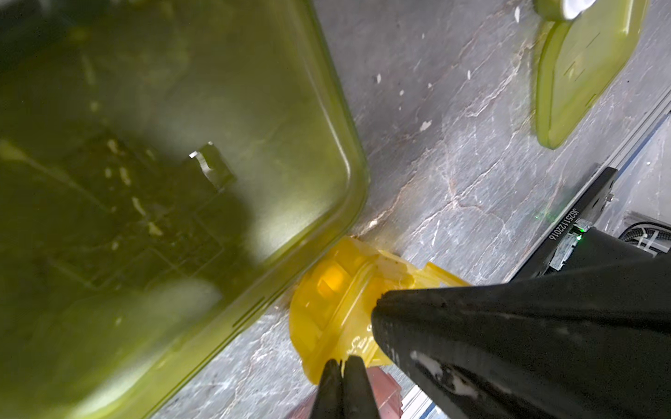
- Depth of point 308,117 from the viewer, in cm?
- Around 8.2 cm.
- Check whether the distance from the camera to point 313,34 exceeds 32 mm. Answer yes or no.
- Yes.
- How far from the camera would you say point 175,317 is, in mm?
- Around 85 mm.
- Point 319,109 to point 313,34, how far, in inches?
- Around 0.7 in.
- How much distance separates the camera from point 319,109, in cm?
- Around 8.3 cm.
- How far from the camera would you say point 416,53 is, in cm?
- Around 9.8 cm.
